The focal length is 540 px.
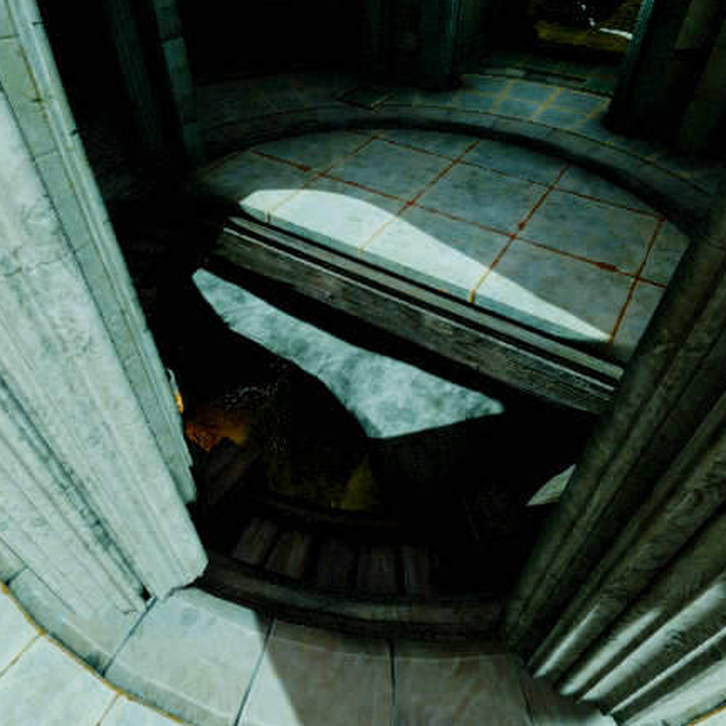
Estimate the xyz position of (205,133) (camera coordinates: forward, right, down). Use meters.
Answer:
(9.24, -2.81, -4.13)

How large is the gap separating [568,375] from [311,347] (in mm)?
3982

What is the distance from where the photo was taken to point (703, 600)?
241cm

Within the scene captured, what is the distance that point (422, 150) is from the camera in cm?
900

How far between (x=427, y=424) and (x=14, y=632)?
5.02m

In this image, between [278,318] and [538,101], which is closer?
[278,318]

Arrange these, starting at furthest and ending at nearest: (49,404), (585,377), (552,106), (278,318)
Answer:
(552,106) → (278,318) → (585,377) → (49,404)

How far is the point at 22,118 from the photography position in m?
2.03

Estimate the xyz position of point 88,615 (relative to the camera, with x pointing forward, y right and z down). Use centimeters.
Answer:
(394, -193, 175)

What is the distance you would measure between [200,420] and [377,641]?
14326mm

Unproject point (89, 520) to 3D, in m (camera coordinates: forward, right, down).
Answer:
(3.13, -1.55, 0.87)

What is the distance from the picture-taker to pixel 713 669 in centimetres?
265

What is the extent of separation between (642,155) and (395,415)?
20.0 ft

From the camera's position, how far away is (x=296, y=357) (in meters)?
8.51

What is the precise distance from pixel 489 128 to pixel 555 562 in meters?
8.37

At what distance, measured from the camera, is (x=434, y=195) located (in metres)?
7.99

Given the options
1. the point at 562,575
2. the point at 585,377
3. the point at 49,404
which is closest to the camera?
the point at 49,404

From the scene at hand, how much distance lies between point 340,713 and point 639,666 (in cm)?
182

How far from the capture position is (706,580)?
225cm

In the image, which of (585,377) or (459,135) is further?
(459,135)

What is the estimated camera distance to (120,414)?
106 inches

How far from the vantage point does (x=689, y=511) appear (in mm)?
2093
